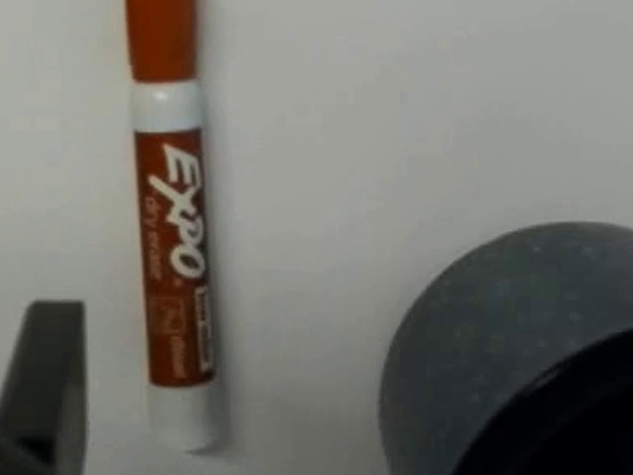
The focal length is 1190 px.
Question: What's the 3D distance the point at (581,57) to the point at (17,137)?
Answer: That's roughly 0.138 m.

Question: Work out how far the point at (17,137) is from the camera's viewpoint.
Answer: It's about 0.289 m away.

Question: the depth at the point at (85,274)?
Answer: The camera is 0.300 m from the point at (85,274).

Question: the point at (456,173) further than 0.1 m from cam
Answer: yes

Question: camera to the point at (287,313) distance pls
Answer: The camera is 0.308 m from the point at (287,313).

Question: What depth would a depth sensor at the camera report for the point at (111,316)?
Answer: That's 0.304 m.

